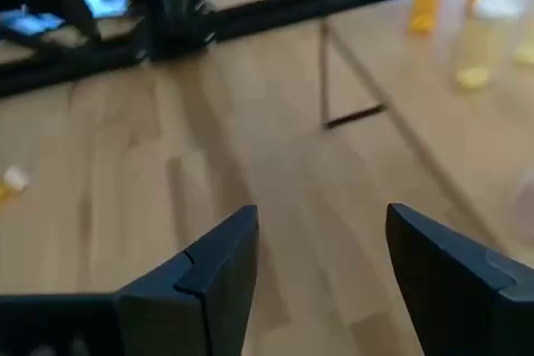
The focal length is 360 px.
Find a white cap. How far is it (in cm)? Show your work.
Position in the image: (497, 6)
Endpoints: (473, 6), (522, 6)
Size in pixels = 522 − 473 = 49 px
Real size ≈ 2.9 cm
Depth = focal length × real size / size in pixels = 360 × 2.9 / 49 = 21.3 cm
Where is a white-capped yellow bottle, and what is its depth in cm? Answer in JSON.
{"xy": [484, 34], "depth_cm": 23.2}
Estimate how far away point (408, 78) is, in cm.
27.8
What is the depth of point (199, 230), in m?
0.37
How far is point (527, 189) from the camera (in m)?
0.18
